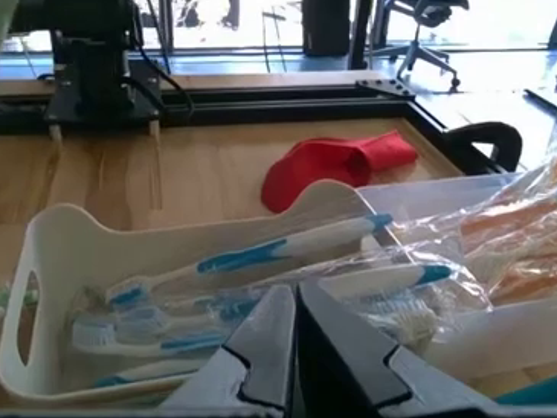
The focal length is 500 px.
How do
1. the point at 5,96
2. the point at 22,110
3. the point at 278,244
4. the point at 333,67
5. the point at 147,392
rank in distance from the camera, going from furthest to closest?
the point at 333,67 > the point at 5,96 > the point at 22,110 > the point at 278,244 > the point at 147,392

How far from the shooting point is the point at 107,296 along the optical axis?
29.7cm

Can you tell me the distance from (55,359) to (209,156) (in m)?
0.29

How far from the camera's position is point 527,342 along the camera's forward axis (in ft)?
0.95

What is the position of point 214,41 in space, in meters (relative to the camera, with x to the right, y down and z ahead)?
(-0.429, -1.107, 3.257)

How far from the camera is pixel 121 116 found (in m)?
0.53

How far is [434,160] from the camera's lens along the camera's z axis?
534mm

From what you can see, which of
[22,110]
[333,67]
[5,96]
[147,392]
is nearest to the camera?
[147,392]

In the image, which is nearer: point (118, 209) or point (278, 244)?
point (278, 244)

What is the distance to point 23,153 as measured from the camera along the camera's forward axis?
1.628 feet

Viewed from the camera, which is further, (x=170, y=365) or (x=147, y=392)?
(x=170, y=365)

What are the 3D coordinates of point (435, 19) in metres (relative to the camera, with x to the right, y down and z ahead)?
(0.983, -1.193, 3.149)

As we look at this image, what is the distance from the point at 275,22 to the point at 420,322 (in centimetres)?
328.6

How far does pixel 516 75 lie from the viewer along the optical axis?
3.40 meters

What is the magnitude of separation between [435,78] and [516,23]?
79.5cm

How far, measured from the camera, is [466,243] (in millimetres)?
314

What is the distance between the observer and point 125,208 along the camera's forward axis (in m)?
0.42

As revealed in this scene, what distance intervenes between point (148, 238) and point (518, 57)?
3894 mm

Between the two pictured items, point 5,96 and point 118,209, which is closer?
point 118,209

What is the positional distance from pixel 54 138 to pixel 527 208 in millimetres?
450

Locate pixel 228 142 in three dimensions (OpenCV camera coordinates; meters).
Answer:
(-0.056, -0.073, 0.542)

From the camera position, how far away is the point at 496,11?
3465 mm
